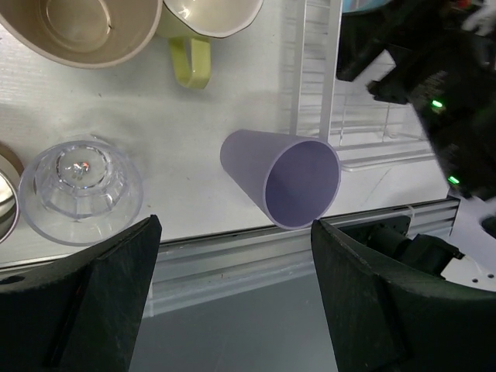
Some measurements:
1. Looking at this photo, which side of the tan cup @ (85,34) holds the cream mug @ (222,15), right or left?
Right.
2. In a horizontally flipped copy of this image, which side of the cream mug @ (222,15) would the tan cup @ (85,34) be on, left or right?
Right.
